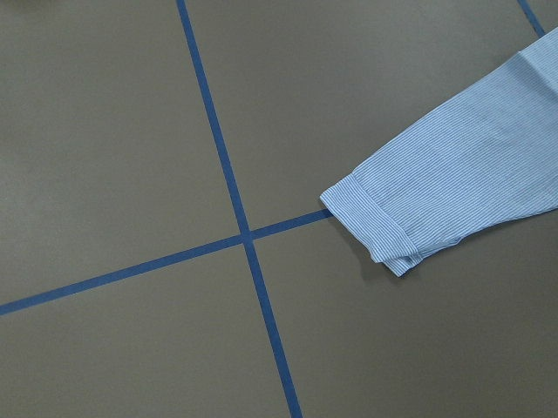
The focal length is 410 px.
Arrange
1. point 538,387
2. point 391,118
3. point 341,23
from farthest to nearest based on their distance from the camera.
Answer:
point 341,23 → point 391,118 → point 538,387

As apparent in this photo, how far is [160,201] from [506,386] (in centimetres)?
37.7

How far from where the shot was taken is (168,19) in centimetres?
49.1

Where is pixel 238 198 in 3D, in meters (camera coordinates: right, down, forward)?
(-0.043, -0.014, 0.425)

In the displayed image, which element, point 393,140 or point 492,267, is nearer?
point 492,267

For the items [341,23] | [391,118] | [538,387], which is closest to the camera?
[538,387]

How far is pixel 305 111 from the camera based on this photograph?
0.451 metres

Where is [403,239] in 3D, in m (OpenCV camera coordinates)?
(0.120, 0.027, 0.394)

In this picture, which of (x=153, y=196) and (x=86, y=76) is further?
(x=86, y=76)

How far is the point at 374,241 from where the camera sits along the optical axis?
1.294 feet

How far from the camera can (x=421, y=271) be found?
399mm

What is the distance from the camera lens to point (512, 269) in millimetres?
396

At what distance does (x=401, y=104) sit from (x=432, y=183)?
9.6 centimetres

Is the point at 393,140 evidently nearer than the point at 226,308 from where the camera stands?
No

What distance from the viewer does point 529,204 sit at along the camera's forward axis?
410 mm

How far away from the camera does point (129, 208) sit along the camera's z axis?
42.5cm

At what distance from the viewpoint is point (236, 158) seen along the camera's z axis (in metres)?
0.438

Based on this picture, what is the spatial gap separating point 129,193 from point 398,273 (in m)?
0.288

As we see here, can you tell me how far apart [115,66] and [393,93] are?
1.057 ft

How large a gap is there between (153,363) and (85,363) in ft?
0.211

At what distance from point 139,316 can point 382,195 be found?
0.884ft

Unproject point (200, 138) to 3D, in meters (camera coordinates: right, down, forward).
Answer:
(-0.086, -0.080, 0.445)

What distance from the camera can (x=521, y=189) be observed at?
0.415m
